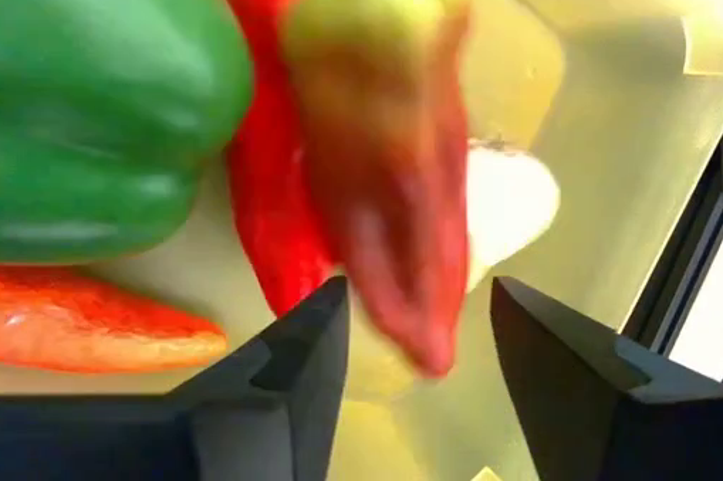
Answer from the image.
- From the gripper's fingertips, is the red pepper at pixel (31, 317) farther than 5 cm away in a straight line? Write 1 for yes and 0 for no.
- 1
- If the fingertips moved straight toward the green pepper at pixel (95, 67) and could travel 18 cm, would they reach it? Write 1 for yes and 0 for no.
- 1
